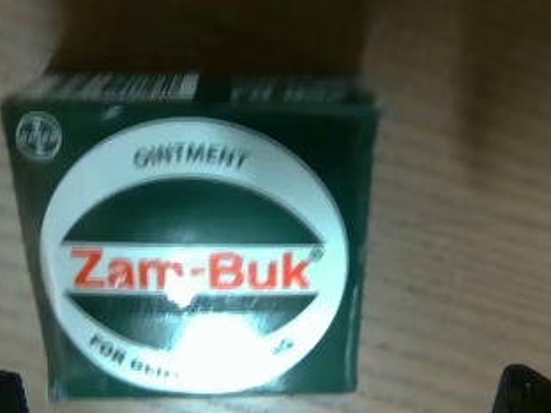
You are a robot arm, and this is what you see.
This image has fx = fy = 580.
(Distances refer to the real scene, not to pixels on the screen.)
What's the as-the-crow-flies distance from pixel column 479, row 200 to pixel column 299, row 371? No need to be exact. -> about 6cm
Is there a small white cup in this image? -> no
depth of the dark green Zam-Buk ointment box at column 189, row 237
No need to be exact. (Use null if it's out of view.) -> about 10cm
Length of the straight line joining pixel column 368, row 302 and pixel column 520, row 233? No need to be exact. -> about 4cm
